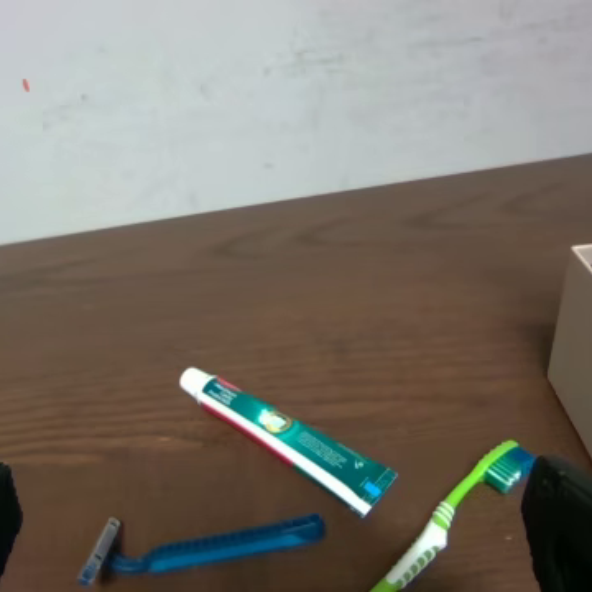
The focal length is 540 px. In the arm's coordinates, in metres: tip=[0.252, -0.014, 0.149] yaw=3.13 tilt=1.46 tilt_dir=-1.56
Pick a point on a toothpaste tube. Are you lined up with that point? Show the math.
Toothpaste tube: pixel (354, 477)
Where the gripper would land if lowered straight down: below the image
Offset right in the image ≈ 0.031 m
Offset up in the image ≈ 0.120 m
Image right, in the arm's axes = (cos(yaw), sin(yaw)) = (cos(3.13), sin(3.13)) = (-1.000, 0.012)
Image up, in the arm's axes = (-sin(yaw), cos(yaw)) = (-0.012, -1.000)
Move = offset right * image right + offset up * image up = 0.031 * (-1.000, 0.012) + 0.120 * (-0.012, -1.000) = (-0.032, -0.120) m
Target = tip + move = (0.252, -0.014) + (-0.032, -0.120) = (0.220, -0.134) m
Length of the move = sqrt((-0.032)^2 + (-0.120)^2) = 0.124 m
Lined up (within 0.02 m)? 0.124 >= 0.02, so no
